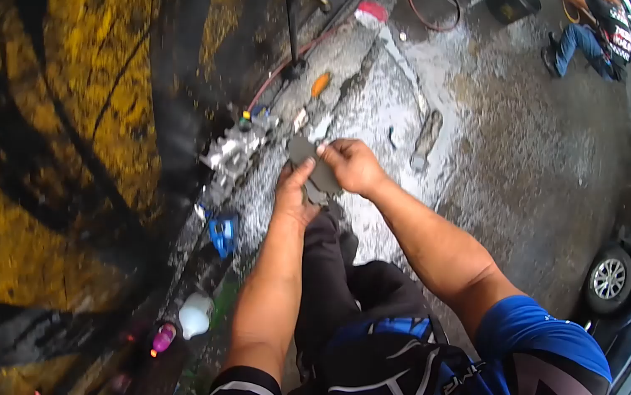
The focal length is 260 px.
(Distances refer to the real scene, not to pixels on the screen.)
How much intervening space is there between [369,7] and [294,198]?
1225 millimetres

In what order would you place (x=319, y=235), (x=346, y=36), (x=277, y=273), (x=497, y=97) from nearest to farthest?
(x=277, y=273) → (x=319, y=235) → (x=346, y=36) → (x=497, y=97)

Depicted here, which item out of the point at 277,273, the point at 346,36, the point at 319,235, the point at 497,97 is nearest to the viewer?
the point at 277,273

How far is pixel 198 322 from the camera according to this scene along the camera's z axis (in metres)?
0.960

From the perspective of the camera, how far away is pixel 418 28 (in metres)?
1.100

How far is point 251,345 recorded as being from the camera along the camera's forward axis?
0.322m

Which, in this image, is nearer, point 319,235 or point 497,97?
point 319,235

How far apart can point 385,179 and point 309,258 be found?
43.5 cm

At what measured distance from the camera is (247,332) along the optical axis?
325mm

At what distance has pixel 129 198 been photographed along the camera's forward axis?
0.472 meters

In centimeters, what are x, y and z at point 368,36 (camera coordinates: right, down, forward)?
(26.1, -80.4, 109.2)

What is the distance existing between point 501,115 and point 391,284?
4.245 feet

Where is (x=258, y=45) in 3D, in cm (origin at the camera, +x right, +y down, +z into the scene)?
(-19.4, -50.7, 74.5)

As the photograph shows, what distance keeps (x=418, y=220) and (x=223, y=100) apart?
2.357 feet

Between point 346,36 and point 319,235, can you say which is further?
point 346,36

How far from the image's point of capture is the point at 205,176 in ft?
3.447

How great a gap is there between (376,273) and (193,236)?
836 millimetres

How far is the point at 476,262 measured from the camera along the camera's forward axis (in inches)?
11.48

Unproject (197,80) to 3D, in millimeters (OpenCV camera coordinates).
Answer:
(-279, -270, 513)

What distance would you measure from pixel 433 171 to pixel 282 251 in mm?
1046

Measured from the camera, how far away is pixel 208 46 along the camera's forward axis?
1.493 ft

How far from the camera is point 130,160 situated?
411 mm
